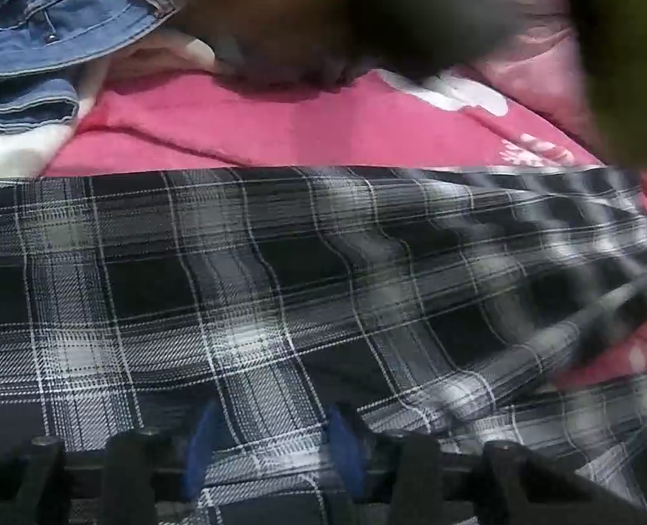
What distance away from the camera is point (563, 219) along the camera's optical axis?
294 millimetres

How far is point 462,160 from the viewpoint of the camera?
0.333m

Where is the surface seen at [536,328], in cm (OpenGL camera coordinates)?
(10.5, -3.0, -21.8)

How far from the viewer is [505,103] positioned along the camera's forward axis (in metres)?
0.448

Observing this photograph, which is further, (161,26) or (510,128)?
(510,128)

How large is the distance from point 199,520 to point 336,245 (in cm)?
13.0

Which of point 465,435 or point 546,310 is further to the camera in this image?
point 546,310

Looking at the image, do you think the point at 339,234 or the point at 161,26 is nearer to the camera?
the point at 339,234

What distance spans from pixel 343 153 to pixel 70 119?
16.3 centimetres

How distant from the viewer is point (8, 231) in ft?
0.541

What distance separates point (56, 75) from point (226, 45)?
113 mm

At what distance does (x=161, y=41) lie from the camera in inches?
11.20

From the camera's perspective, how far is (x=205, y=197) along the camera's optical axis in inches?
8.22

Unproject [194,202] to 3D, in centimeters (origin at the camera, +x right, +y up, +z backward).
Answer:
(-5.6, 2.7, -20.5)

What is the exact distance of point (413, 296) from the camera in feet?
0.681

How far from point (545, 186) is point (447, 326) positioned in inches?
7.66

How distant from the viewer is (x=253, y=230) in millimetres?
205

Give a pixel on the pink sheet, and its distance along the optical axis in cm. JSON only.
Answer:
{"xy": [269, 128], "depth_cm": 28.6}
